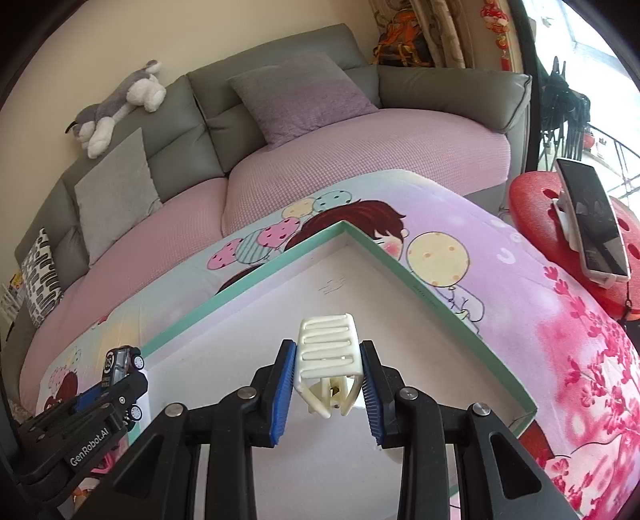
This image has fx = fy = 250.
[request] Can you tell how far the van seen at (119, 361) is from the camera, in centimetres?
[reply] The depth is 13.4 cm.
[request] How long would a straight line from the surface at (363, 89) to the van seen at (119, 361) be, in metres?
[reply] approx 1.102 m
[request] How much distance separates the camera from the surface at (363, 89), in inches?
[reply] Close to 30.2 in.
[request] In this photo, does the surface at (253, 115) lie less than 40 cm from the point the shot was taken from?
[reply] No.
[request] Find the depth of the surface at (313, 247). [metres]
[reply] 0.239 m, roughly.
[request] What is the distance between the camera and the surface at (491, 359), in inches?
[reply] It's roughly 4.7 in from the lens.
